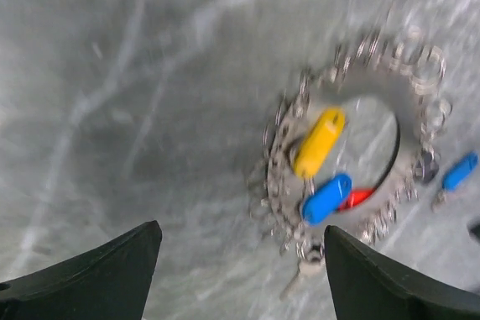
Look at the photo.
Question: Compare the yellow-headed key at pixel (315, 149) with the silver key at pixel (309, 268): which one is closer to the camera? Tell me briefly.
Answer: Should be the yellow-headed key.

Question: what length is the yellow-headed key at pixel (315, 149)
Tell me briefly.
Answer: Around 4.9 cm, longest side.

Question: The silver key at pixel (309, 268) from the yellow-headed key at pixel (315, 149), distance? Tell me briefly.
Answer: The distance is about 11.5 cm.

